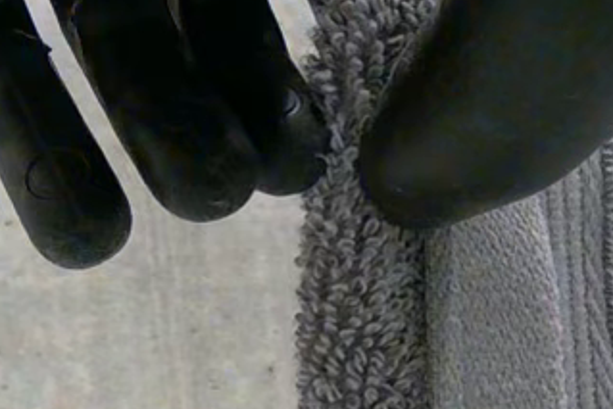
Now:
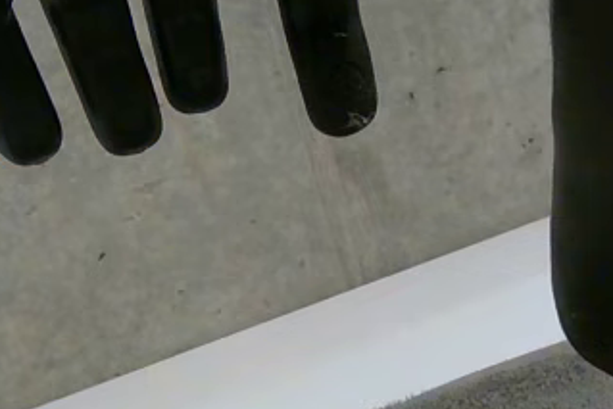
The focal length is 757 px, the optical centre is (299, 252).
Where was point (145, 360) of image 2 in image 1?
out of view
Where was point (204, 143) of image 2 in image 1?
[74, 395]
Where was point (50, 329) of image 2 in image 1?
out of view
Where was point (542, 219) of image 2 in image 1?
out of view
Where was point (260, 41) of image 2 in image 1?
[143, 305]
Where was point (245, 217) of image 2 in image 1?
out of view
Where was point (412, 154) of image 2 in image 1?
out of view
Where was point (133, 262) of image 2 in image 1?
out of view
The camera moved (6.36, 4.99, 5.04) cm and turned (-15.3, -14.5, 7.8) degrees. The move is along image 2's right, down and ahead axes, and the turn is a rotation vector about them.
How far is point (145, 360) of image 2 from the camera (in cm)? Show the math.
Match in image 1: out of view, so can't triangulate
Estimated depth: about 63.4 cm
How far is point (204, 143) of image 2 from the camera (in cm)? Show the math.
Match in image 1: (74, 395)
Lens distortion: small
Corrected for the turn = (74, 395) rotated by (15.3, 14.5, -7.8) degrees = (281, 204)
Parallax in x = 281 - 204 = 77 px
Pixels from centre = 281 - 299 = -18 px
Depth = (focal length * move right - pixels from centre * move ahead) / parallax = (757 * 6.36 - (-18) * 5.04) / 77 = (4814.52 - (-90.72)) / 77 = 4905.24 / 77 = 63.7 cm
